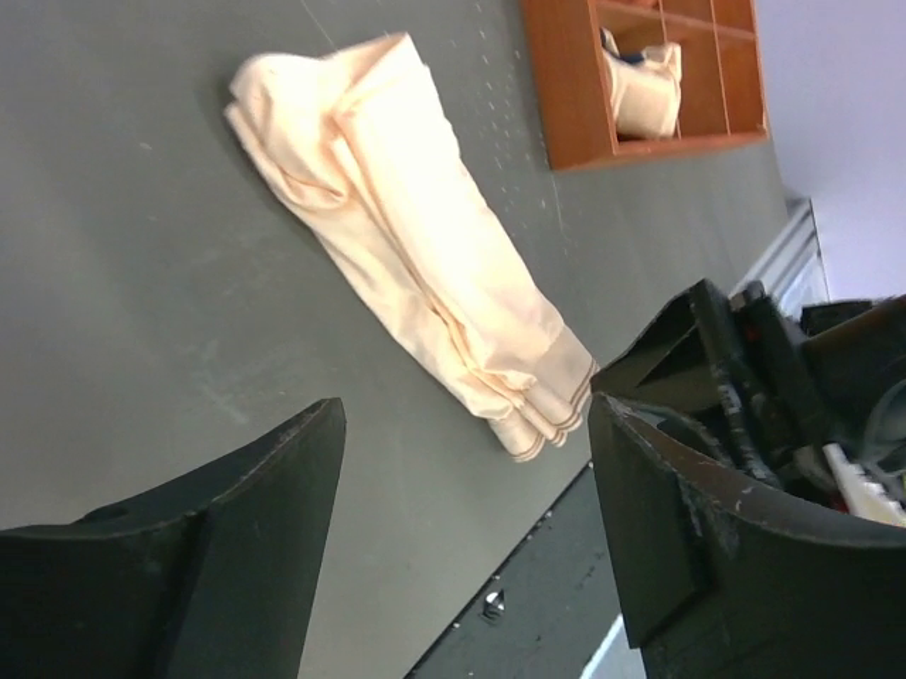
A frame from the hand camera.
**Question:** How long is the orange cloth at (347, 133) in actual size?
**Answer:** I'd put the orange cloth at (347, 133) at 23.8 cm.

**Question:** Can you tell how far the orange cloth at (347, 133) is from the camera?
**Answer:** It's roughly 24.6 cm from the lens.

